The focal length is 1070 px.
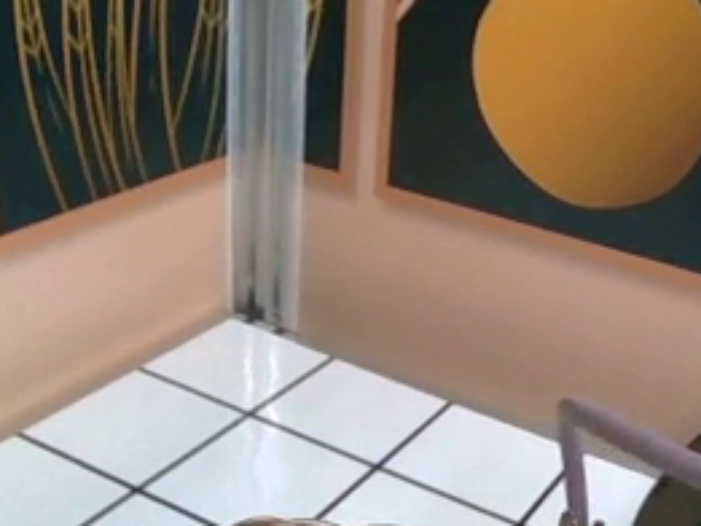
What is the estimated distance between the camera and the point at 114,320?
79.3 cm

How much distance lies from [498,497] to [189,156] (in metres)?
0.35

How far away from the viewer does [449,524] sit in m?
0.62

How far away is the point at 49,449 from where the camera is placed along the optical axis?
68.4 centimetres

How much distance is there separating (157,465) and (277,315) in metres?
0.26

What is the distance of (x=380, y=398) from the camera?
2.443 ft

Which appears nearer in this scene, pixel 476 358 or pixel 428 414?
pixel 428 414

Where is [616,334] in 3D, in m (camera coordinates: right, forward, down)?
(0.190, 0.742, 0.051)

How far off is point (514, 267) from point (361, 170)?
0.14m

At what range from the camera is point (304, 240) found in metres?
0.89

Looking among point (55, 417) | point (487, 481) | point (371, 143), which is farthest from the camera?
point (371, 143)

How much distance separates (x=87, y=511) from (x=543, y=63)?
0.40m

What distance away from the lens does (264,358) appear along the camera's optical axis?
2.591 feet

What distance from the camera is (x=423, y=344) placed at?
2.773 feet

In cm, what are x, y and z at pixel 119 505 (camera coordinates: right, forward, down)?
(-12.8, 63.6, 13.9)

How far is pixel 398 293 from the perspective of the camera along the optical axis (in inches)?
33.29

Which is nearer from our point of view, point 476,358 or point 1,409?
point 1,409

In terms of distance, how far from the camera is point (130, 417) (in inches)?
28.18

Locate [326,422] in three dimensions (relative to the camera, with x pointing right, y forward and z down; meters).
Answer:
(-0.014, 0.718, 0.106)

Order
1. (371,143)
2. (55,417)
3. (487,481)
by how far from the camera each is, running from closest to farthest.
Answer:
(487,481), (55,417), (371,143)

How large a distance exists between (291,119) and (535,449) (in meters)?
0.32

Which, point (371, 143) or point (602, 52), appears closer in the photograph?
point (602, 52)

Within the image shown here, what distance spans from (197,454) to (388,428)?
123 millimetres
